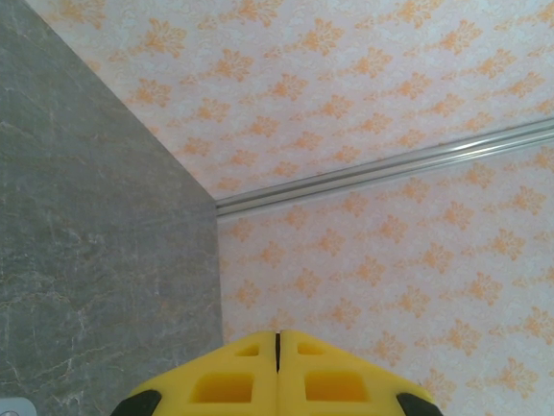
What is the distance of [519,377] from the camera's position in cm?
58.9

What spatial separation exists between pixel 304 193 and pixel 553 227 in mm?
455

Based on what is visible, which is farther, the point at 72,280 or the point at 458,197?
the point at 458,197

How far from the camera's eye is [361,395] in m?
0.07

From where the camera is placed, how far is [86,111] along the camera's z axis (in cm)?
43.9

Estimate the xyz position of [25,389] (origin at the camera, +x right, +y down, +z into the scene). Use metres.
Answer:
(-0.194, 0.140, 0.285)

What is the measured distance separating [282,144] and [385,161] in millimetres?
225

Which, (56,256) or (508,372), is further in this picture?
(508,372)

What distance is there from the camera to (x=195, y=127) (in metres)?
0.62

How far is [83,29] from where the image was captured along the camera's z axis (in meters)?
0.44

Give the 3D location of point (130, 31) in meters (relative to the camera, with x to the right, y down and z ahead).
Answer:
(-0.176, -0.212, 0.448)

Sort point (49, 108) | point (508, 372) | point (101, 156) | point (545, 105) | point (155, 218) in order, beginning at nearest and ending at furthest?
point (49, 108)
point (101, 156)
point (155, 218)
point (508, 372)
point (545, 105)

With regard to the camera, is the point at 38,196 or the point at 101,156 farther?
the point at 101,156

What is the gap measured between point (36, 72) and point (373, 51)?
0.41 meters

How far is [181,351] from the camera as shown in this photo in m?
0.52

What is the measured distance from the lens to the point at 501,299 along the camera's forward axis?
25.23 inches

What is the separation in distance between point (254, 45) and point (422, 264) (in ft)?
1.58

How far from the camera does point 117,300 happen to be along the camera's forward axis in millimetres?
416

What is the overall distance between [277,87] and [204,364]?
0.54 meters

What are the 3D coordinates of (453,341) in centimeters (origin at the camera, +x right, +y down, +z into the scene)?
(29.8, 22.5, 63.3)

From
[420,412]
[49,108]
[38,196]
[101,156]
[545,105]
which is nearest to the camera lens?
[420,412]

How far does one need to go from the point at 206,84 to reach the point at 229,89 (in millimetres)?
35

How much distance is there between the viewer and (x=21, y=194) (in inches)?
12.72
